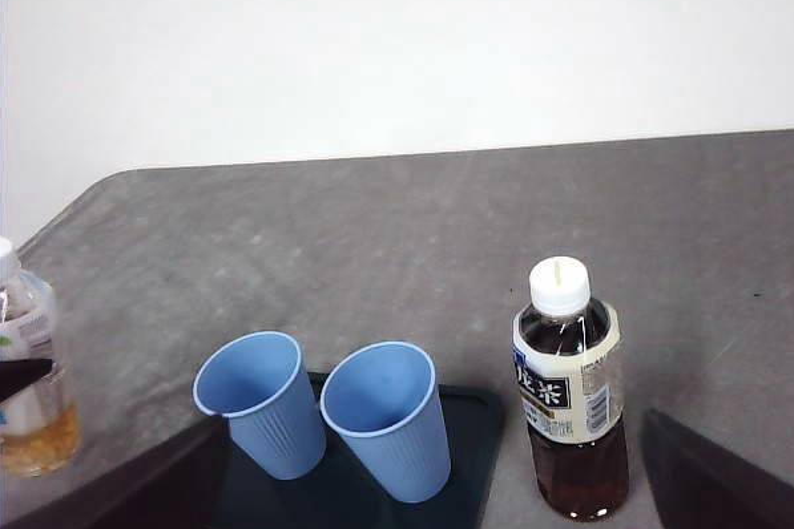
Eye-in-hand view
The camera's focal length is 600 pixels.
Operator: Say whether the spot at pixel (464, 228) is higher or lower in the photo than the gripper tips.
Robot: higher
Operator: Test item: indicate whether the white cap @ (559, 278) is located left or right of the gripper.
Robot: right
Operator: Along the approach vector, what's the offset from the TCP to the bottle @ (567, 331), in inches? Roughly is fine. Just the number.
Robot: 7
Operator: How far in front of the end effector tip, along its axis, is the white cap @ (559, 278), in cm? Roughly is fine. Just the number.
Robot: 19
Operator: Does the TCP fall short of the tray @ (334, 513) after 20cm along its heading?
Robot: yes
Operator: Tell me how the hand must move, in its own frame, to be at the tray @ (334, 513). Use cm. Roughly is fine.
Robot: 8 left, 26 down and 27 forward
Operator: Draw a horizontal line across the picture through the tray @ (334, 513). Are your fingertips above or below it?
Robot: above
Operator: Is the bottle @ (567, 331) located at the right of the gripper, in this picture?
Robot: yes
